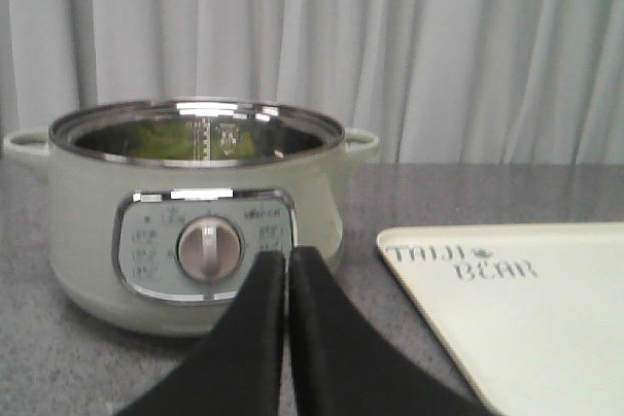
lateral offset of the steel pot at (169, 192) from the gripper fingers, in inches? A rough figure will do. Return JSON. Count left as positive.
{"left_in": 3}
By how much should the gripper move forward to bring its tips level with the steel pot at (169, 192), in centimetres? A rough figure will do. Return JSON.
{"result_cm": 19}
